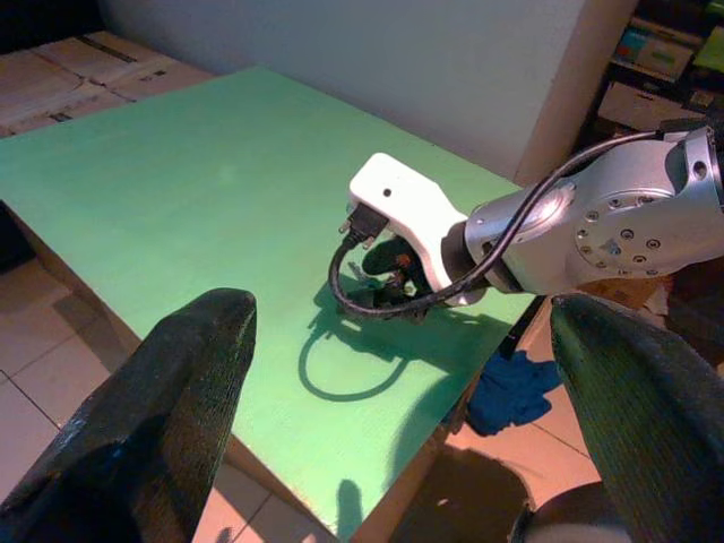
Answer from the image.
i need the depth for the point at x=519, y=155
about 60.5 cm
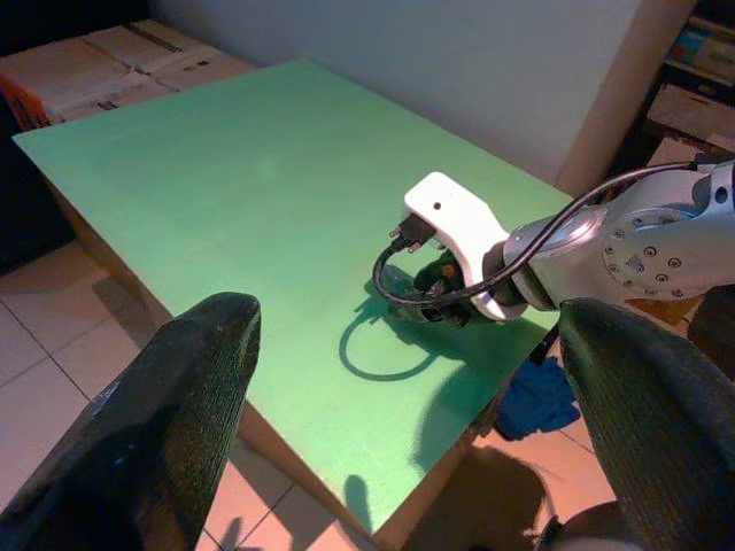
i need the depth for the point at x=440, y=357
about 38.0 cm
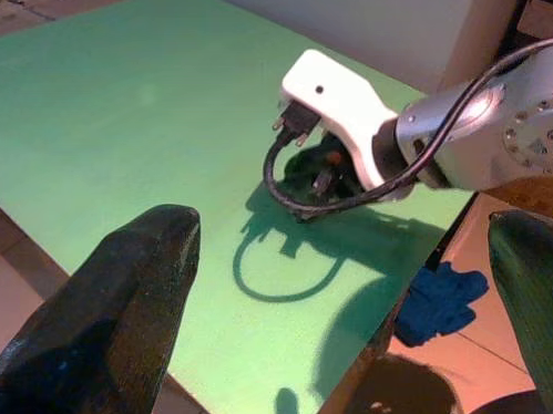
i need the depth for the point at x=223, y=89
about 52.5 cm
